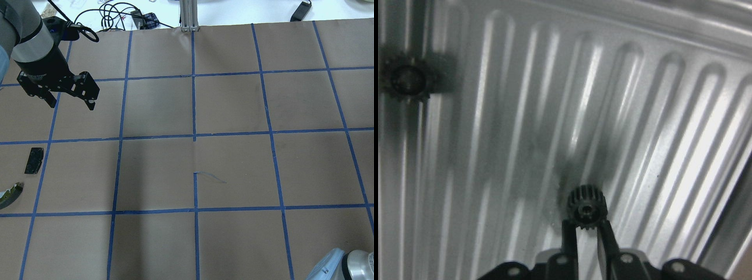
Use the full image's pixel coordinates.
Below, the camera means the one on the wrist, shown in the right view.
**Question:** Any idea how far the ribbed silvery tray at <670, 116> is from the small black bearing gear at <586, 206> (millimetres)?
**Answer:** Roughly 64 millimetres.

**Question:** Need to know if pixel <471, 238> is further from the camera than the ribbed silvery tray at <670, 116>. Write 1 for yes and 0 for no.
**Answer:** 1

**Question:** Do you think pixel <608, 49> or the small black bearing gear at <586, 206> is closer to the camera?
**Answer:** Pixel <608, 49>.

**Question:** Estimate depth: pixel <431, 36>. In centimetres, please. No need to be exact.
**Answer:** Its depth is about 12 centimetres.

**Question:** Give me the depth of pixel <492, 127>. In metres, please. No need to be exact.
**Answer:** Roughly 0.14 metres.

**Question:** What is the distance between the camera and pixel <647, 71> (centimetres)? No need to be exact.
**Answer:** The camera is 13 centimetres from pixel <647, 71>.

